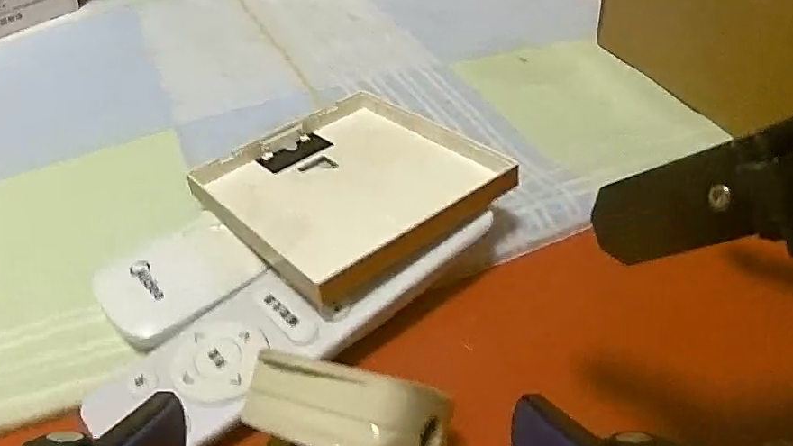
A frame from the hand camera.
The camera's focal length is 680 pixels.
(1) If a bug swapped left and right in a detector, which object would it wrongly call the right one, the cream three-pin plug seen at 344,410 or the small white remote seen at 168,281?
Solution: The small white remote
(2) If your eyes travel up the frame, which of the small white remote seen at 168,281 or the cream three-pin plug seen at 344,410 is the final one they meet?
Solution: The small white remote
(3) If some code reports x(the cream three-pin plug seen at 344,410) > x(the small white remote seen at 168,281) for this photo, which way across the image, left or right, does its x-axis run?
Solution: Right
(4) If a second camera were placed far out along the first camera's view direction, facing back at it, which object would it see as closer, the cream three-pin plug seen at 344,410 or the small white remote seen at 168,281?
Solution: The small white remote
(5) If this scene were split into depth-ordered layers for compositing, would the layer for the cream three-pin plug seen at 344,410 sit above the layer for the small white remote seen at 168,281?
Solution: Yes
